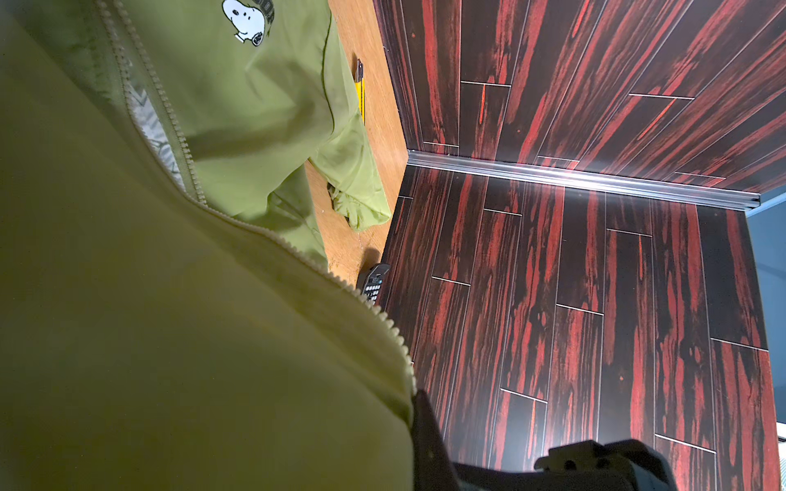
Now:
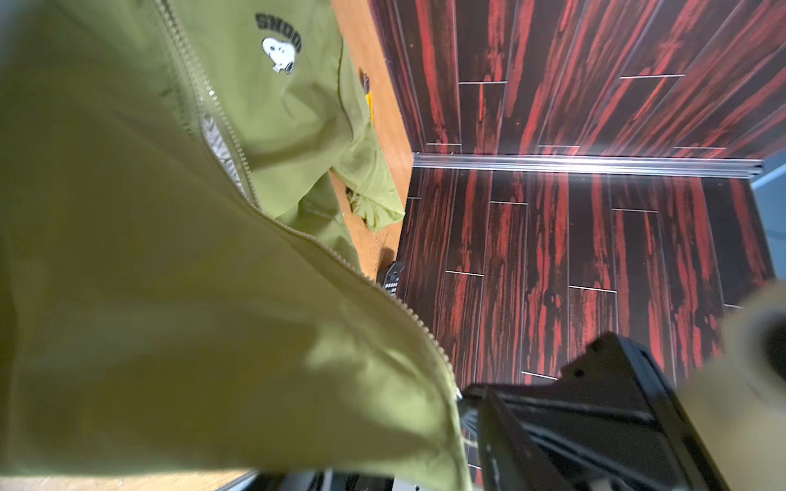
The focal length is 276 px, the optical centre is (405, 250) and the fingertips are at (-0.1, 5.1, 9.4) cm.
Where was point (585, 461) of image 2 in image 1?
out of view
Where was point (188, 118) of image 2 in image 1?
[108, 84]
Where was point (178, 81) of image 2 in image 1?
[94, 35]
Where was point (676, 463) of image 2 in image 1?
out of view
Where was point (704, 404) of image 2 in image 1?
out of view
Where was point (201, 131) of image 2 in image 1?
[126, 104]
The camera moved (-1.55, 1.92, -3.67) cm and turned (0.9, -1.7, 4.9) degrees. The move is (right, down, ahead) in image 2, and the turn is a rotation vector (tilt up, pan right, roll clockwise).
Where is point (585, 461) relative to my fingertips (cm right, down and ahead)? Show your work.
Same point in image 1: out of view, so can't triangulate
Estimated depth ≈ 10.9 cm
Right of the camera ≈ 7.1 cm
Down from the camera ≈ 7.8 cm
Offset = (right, down, depth) − fingertips = (7.1, 7.8, 10.9) − (-0.1, 5.1, 9.4) = (7.2, 2.7, 1.5) cm
If I closed now, would that point be between the fingertips? no
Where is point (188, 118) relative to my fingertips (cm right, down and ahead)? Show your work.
Same point in image 1: (108, 84)
Lens distortion: small
Corrected for the turn = (108, 84) rotated by (-0.9, 1.7, -4.9) degrees = (115, 119)
Parallax in x = 115 − 188 = -73 px
Pixels from centre = 115 − 405 = -290 px
Depth = (focal length × move right − pixels from centre × move ahead) ÷ parallax = (276 × (-1.55) − (-290) × (-3.67)) ÷ (-73) = (-427.8 − 1064.3) ÷ (-73) = -1492.1 ÷ (-73) = 20.4 cm
Right of the camera ≈ -16.1 cm
Down from the camera ≈ -9.2 cm
Offset = (right, down, depth) − fingertips = (-16.1, -9.2, 20.4) − (-0.1, 5.1, 9.4) = (-16.0, -14.3, 11.0) cm
If I closed now, would that point be between the fingertips? no
